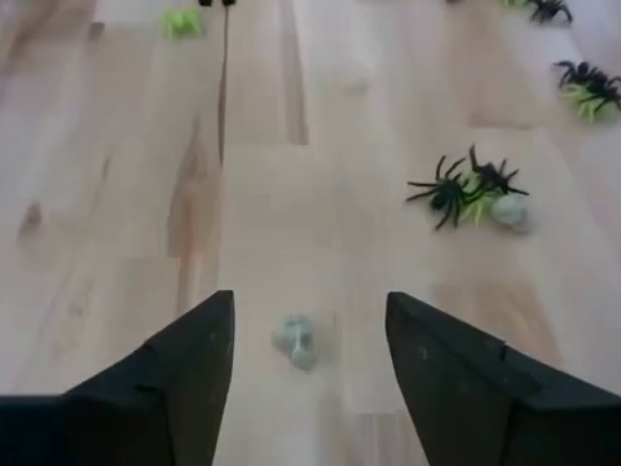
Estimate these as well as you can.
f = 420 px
(1) Mirror the photo across its vertical centre line. From the green spider located at (183,20), which way is the small black spider located at (582,75) now, right or left?
Solution: left
(2) Knock the small black spider located at (582,75) into the green spider located at (183,20): which way does the green spider located at (183,20) go on camera, left or right?
Solution: left
